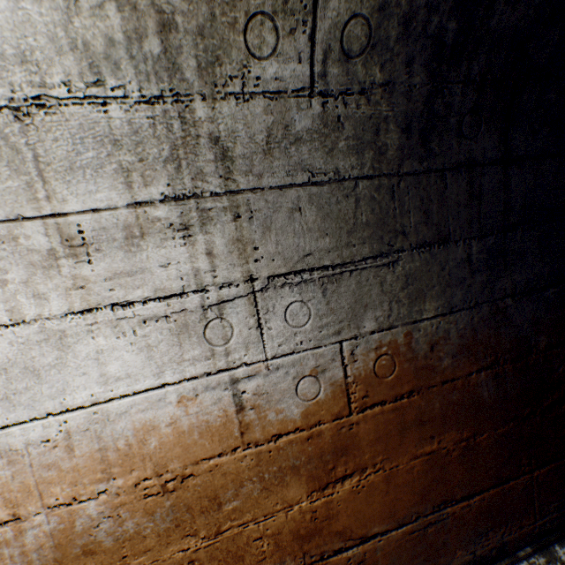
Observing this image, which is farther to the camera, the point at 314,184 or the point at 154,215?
the point at 314,184

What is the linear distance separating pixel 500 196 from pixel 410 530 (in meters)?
1.69

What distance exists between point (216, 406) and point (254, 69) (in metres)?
1.23

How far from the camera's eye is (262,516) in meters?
1.20

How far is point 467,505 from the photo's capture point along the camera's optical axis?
146 centimetres

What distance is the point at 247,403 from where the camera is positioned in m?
1.15

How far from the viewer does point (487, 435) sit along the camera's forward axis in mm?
1462

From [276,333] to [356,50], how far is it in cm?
109

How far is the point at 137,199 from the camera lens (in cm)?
99

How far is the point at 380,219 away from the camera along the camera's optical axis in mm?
1231

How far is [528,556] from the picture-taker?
1.56 meters

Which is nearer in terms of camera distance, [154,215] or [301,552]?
[154,215]

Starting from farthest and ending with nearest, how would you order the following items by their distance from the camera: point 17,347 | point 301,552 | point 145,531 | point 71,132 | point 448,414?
point 448,414 → point 301,552 → point 145,531 → point 17,347 → point 71,132

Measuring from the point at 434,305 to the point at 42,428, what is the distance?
1.64 meters

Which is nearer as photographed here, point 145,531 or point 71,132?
point 71,132

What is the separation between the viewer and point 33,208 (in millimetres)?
916

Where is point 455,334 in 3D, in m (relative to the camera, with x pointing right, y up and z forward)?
(0.84, -0.25, 1.37)

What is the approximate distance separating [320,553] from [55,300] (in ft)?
5.02

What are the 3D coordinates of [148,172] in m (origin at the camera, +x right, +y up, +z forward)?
(-0.46, 0.38, 0.98)

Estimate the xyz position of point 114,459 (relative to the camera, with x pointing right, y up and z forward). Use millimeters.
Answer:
(-621, -654, 1044)

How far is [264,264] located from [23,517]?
4.03 ft

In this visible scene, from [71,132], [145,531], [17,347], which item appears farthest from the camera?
[145,531]

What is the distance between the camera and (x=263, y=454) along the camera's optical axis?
1.18 m
